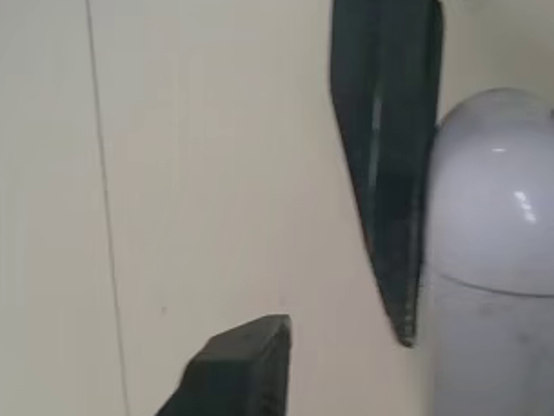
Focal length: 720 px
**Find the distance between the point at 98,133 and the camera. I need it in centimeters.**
40.9cm

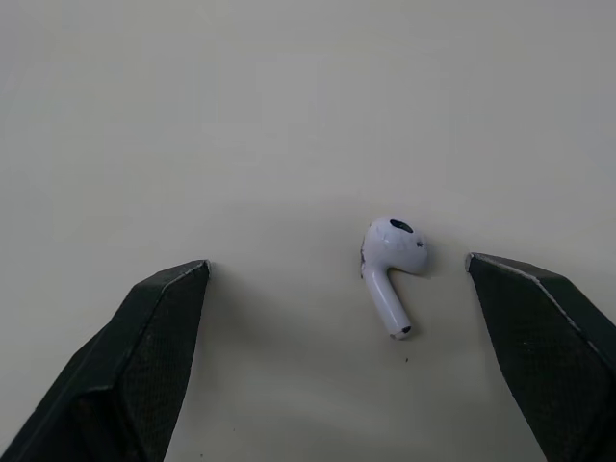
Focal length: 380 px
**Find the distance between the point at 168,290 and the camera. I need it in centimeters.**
7.6cm

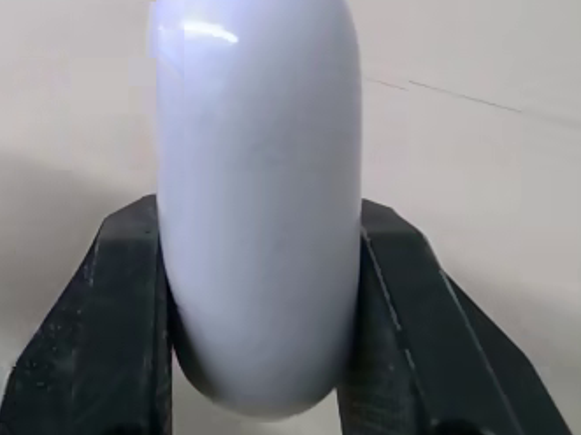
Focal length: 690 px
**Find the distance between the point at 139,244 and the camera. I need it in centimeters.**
7.5cm

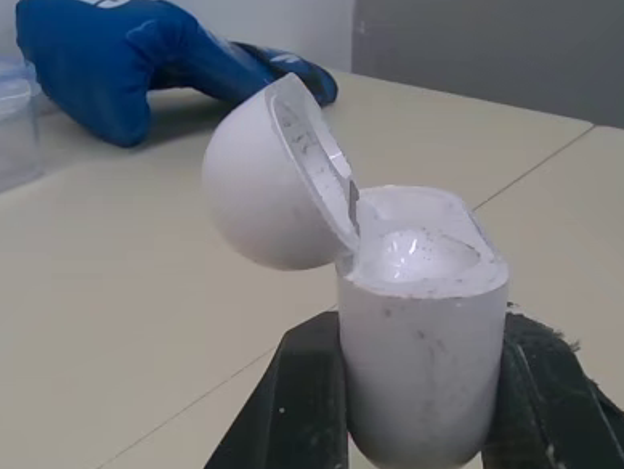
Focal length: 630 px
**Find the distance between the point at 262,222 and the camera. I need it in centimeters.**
7.5cm

